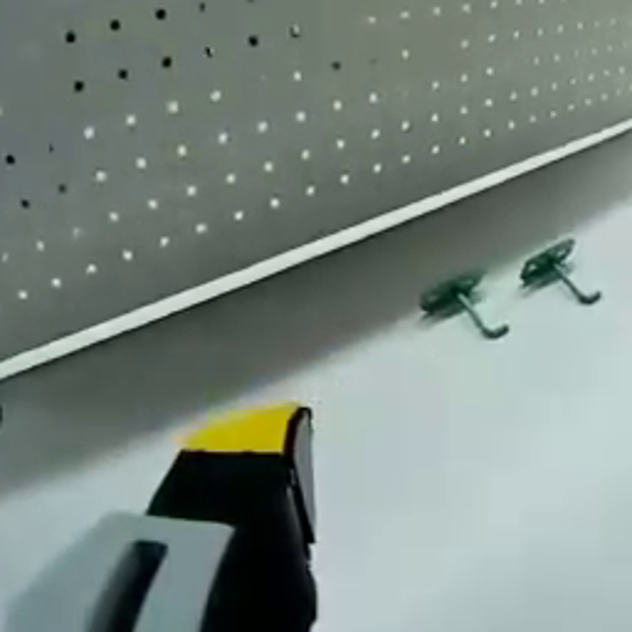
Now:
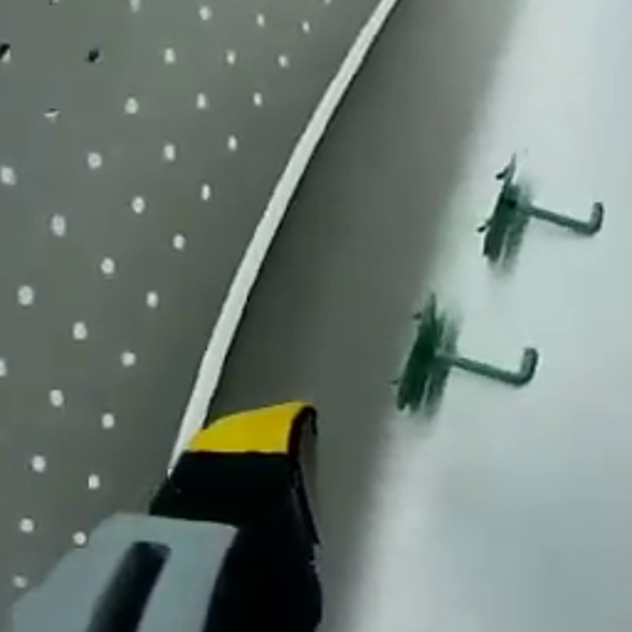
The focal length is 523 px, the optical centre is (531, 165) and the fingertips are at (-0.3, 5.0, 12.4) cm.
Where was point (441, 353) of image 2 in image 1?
[464, 301]
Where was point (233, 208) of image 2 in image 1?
[361, 199]
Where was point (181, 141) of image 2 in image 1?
[349, 144]
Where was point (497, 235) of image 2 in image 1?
[535, 275]
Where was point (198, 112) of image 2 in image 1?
[371, 137]
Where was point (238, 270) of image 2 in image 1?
[345, 229]
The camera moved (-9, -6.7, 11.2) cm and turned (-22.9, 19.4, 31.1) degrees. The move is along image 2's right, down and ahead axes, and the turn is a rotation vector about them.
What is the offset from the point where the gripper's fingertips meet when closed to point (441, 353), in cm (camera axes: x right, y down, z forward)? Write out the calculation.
Same point in image 1: (464, 301)
Lens distortion: small
Corrected for the turn = (464, 301) rotated by (22.9, -19.4, -31.1) degrees = (312, 165)
Disparity in y = 165 - 353 = -188 px
Pixels from centre = 165 - 165 = 0 px
Depth = (focal length × move down - pixels from centre × move ahead) / disparity = (523 × (-6.7) - 0 × 11.2) / (-188) = (-3504.1 - 0) / (-188) = -3504.1 / (-188) = 18.6 cm
Right of the camera ≈ -3.4 cm
Down from the camera ≈ 7.1 cm
Offset = (right, down, depth) - fingertips = (-3.4, 7.1, 18.6) - (-0.3, 5.0, 12.4) = (-3.1, 2.1, 6.2) cm
Between the fingers? no
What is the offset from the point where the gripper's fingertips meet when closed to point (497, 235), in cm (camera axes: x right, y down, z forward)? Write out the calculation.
Same point in image 1: (535, 275)
Lens distortion: small
Corrected for the turn = (535, 275) rotated by (22.9, -19.4, -31.1) degrees = (361, 103)
Disparity in x = 361 - 497 = -136 px
Pixels from centre = 361 - 531 = -170 px
Depth = (focal length × move right - pixels from centre × move ahead) / disparity = (523 × (-9) - (-170) × 11.2) / (-136) = (-4707 - (-1904)) / (-136) = -2803 / (-136) = 20.6 cm
Right of the camera = (x - centre x) × depth / focal length = (497 - 531) × 20.6 / 523 = -1.3 cm
Down from the camera = (y - centre y) × depth / focal length = (235 - 165) × 20.6 / 523 = 2.8 cm
Offset = (right, down, depth) - fingertips = (-1.3, 2.8, 20.6) - (-0.3, 5.0, 12.4) = (-1.0, -2.2, 8.2) cm
Between the fingers? no
